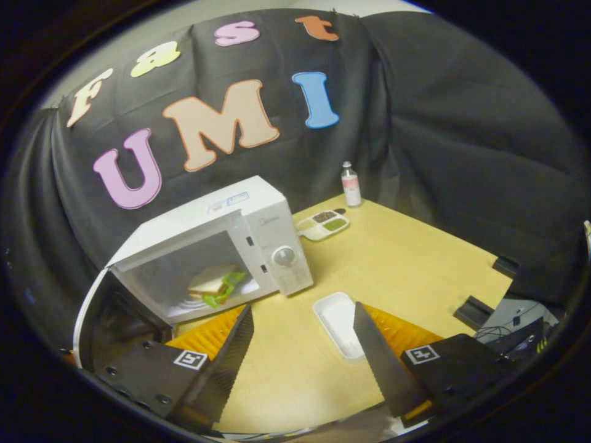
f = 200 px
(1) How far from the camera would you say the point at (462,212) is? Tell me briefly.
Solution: The point at (462,212) sits 659 mm from the camera.
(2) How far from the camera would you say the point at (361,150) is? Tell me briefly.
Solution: The point at (361,150) sits 805 mm from the camera.
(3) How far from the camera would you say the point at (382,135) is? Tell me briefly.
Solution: The point at (382,135) sits 801 mm from the camera.
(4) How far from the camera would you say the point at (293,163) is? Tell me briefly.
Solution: The point at (293,163) sits 736 mm from the camera.
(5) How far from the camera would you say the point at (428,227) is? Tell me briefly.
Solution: The point at (428,227) sits 486 mm from the camera.
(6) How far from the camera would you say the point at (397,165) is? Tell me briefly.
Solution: The point at (397,165) sits 875 mm from the camera.
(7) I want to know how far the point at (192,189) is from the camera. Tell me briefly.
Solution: From where the picture was taken, the point at (192,189) is about 640 mm away.
